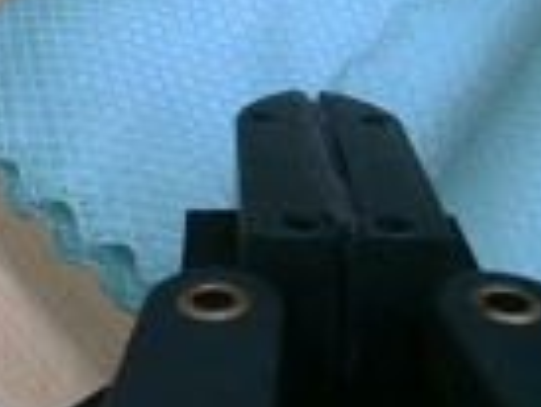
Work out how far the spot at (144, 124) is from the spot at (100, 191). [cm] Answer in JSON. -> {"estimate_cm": 1.1}
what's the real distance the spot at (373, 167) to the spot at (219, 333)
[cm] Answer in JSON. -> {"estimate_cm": 2.8}
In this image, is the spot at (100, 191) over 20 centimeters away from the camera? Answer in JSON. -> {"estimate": false}
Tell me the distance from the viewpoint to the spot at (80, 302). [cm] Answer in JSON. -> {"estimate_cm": 13.5}
